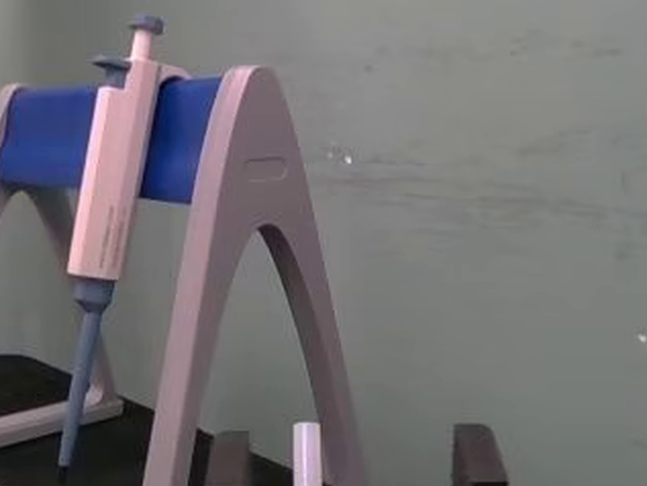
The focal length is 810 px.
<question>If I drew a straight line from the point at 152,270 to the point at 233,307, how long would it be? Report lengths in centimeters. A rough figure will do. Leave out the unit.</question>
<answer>19</answer>
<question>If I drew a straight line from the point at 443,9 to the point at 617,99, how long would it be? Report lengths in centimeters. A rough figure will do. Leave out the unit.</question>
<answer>19</answer>
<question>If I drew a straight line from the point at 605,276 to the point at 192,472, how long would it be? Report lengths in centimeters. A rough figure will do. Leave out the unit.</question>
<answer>37</answer>
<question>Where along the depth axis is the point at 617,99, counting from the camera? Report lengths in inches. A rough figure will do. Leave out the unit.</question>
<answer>25</answer>
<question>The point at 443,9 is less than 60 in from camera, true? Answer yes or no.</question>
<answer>yes</answer>
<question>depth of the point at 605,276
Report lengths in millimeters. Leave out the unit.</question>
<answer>676</answer>
